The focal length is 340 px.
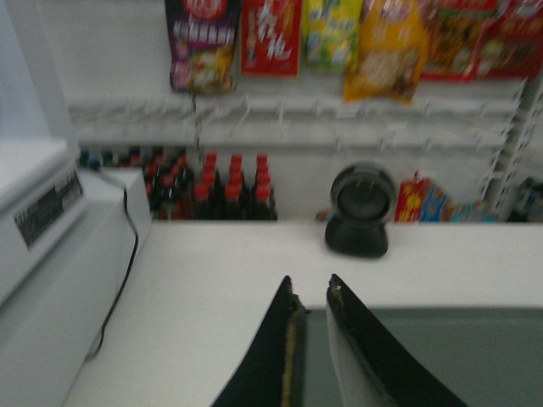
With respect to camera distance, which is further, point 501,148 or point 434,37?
point 501,148

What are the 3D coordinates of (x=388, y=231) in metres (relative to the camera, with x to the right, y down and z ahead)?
(0.182, 0.036, 0.564)

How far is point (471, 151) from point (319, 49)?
0.53m

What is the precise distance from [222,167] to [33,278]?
634 mm

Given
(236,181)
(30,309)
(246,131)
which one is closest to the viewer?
(30,309)

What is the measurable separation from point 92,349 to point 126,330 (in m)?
0.04

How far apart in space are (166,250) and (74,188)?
188 mm

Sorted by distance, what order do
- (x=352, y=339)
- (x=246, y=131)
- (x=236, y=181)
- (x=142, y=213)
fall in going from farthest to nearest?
(x=246, y=131) > (x=236, y=181) > (x=142, y=213) > (x=352, y=339)

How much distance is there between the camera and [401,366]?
67mm

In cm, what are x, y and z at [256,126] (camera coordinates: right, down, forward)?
(-5.6, -22.3, 91.4)

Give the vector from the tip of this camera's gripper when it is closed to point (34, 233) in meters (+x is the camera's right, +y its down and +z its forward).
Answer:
(-0.212, -0.003, 0.187)

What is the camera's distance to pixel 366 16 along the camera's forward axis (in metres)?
0.77

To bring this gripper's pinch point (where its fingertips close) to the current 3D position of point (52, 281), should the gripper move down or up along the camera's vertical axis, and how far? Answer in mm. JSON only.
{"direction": "down", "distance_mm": 39}

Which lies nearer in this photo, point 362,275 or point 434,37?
point 362,275

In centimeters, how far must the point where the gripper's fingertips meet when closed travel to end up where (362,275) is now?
39.4

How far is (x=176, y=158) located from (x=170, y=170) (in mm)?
53

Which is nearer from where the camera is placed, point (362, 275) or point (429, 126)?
point (362, 275)

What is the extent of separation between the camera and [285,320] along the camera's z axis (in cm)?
7.8

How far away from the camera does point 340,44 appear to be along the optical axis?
790 millimetres

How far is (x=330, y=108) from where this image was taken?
0.89 metres

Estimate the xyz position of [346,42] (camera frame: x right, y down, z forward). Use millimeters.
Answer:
(159, -387, 788)

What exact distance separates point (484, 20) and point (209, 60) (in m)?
0.64

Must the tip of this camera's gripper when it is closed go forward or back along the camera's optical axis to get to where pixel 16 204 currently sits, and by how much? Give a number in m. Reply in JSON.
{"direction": "forward", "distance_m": 0.171}

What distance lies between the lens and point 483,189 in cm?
104.3

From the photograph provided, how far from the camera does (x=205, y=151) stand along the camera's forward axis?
3.087 ft

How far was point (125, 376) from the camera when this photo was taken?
0.34 metres

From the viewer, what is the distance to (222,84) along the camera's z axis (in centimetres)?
80.6
